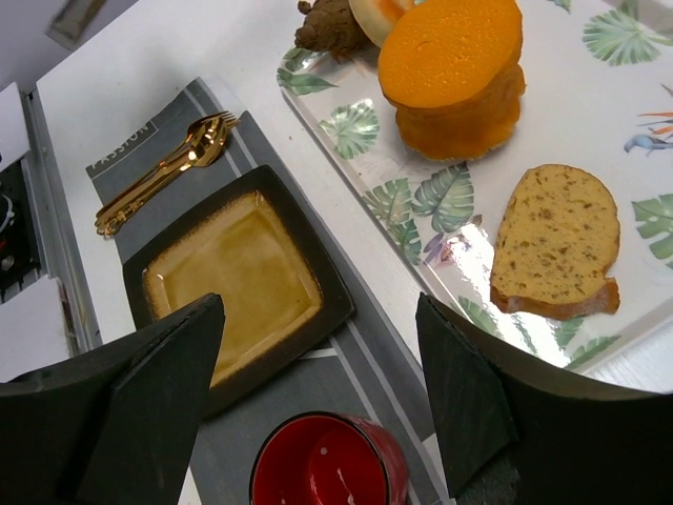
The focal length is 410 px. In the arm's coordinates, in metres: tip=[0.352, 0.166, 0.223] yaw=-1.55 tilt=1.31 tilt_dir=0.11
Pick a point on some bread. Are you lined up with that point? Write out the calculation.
Bread: pixel (555, 248)
Where the gripper would land, going straight down: (403, 377)
Offset right in the picture ≈ 0.121 m
Offset up in the picture ≈ 0.085 m
Picture right, in the arm's axes = (cos(yaw), sin(yaw)) = (cos(-1.55), sin(-1.55)) = (0.021, -1.000)
Picture up, in the arm's axes = (-sin(yaw), cos(yaw)) = (1.000, 0.021)
Move = offset right * picture right + offset up * picture up = 0.121 * (0.021, -1.000) + 0.085 * (1.000, 0.021) = (0.088, -0.119) m
Target = tip + move = (0.352, 0.166) + (0.088, -0.119) = (0.440, 0.047) m
Length of the move = sqrt(0.088^2 + (-0.119)^2) = 0.148 m
Lined up (within 0.02 m)? 0.148 >= 0.02, so no
